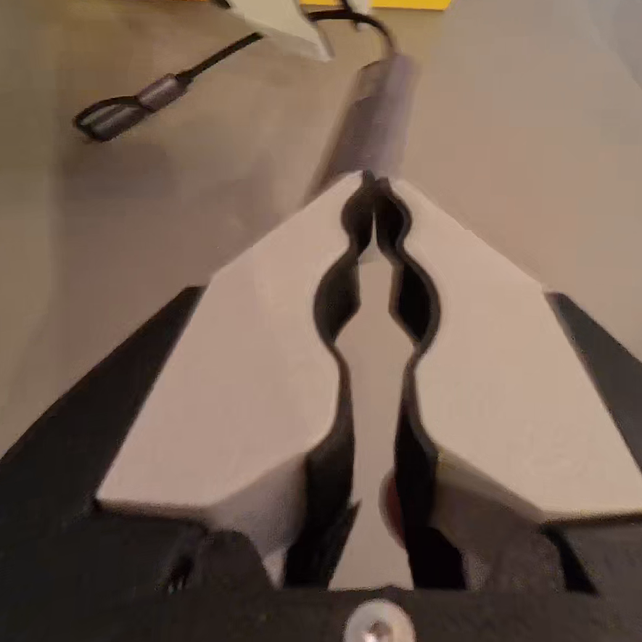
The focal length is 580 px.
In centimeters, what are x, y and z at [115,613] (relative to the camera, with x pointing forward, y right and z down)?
(5.8, -1.7, 2.5)

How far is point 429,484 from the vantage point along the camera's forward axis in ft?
0.245

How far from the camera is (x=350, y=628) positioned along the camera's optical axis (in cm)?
5.5

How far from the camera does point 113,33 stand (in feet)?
1.078

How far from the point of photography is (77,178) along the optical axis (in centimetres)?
28.0

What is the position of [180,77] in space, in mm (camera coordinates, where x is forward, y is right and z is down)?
(308, -75, -134)

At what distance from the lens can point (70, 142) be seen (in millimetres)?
288

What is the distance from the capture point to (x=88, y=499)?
70 mm

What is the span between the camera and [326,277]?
0.324 feet

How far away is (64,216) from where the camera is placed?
0.883ft

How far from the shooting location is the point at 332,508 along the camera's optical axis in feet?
0.268
